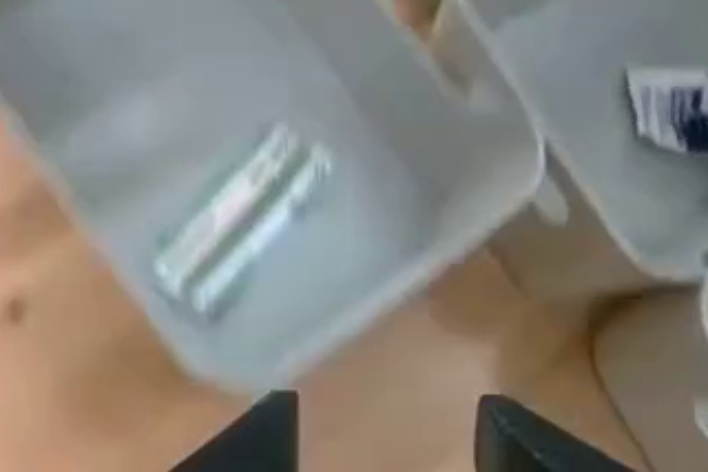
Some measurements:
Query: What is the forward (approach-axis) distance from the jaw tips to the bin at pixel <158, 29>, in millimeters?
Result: 222 mm more.
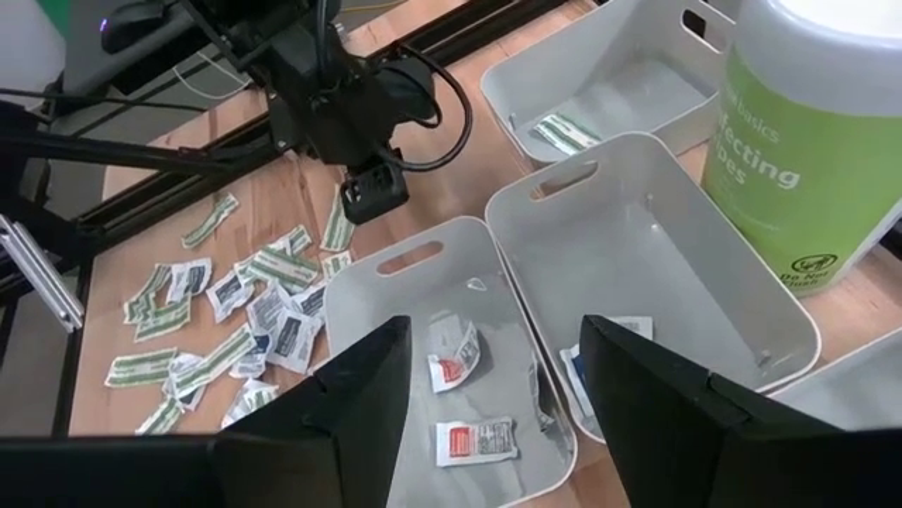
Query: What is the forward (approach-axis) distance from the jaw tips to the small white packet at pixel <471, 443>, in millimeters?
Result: 171 mm more.
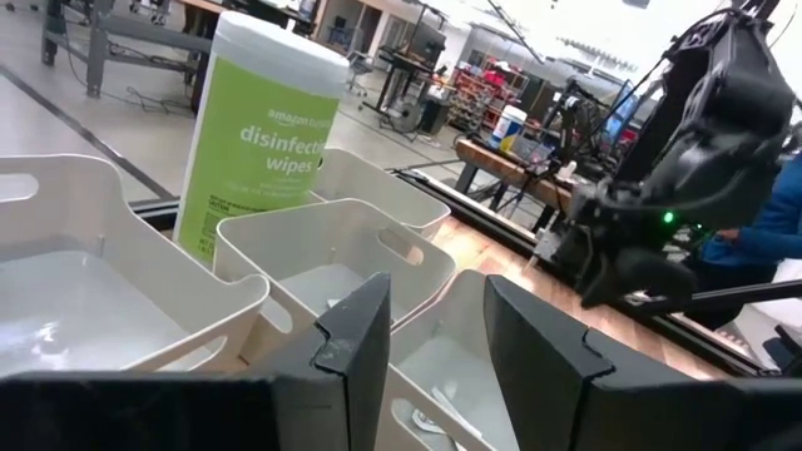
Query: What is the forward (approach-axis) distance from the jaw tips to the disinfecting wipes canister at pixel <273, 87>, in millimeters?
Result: 213 mm more.
